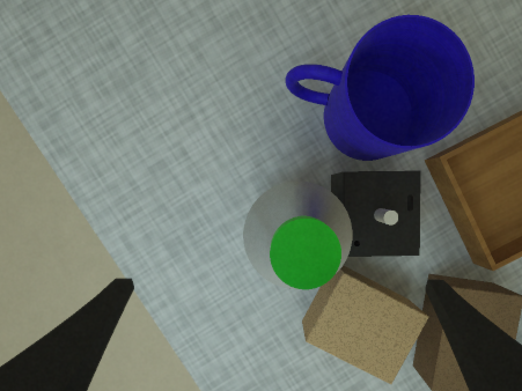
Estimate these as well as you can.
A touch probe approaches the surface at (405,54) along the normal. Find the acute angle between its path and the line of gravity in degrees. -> 90
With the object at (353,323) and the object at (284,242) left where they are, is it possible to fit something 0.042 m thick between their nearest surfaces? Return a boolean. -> False
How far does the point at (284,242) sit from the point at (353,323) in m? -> 0.176
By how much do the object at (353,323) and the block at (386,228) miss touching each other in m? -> 0.016
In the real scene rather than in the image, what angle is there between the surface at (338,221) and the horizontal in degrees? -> 63
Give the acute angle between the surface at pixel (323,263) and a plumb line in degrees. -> 90
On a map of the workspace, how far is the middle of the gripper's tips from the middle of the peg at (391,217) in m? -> 0.079
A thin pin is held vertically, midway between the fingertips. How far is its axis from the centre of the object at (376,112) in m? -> 0.129
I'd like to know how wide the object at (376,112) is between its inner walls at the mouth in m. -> 0.081
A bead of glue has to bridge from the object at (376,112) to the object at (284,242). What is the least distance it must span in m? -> 0.046
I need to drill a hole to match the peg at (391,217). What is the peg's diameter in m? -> 0.010
